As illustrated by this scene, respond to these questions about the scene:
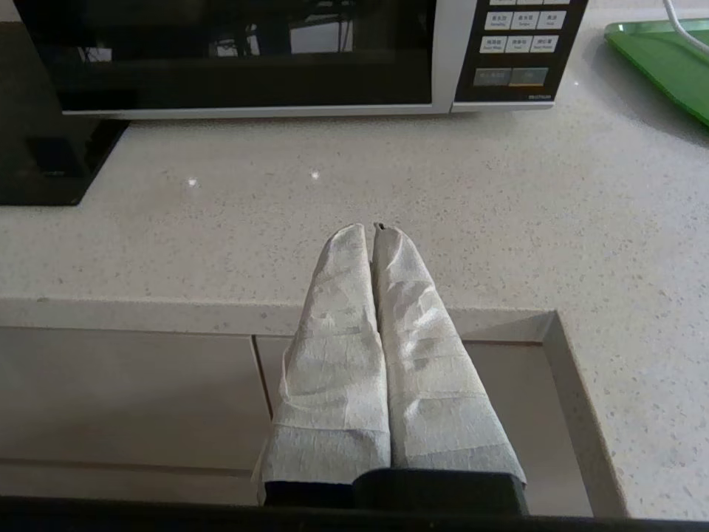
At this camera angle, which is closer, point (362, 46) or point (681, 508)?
point (681, 508)

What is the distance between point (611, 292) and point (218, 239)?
0.270 m

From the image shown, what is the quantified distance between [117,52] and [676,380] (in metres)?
0.487

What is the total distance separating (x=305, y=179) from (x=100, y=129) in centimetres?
21.8

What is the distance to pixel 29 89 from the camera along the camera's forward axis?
484 millimetres

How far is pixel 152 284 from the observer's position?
12.52 inches

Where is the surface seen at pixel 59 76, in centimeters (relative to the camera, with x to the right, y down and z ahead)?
(-27.2, -17.5, 41.8)

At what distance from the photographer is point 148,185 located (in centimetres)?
38.2

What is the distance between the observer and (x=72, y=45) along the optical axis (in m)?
0.401

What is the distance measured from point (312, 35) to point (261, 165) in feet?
0.398

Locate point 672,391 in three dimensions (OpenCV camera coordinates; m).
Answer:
(0.181, 0.071, 0.281)

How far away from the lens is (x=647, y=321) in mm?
308

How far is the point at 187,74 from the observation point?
424mm

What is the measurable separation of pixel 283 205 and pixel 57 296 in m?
0.172

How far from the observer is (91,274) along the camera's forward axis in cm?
32.3

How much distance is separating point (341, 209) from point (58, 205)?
22.9cm

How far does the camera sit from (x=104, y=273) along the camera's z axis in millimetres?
324

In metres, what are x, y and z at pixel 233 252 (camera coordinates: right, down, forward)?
(-0.087, -0.010, 0.333)

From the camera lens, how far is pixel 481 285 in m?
0.323
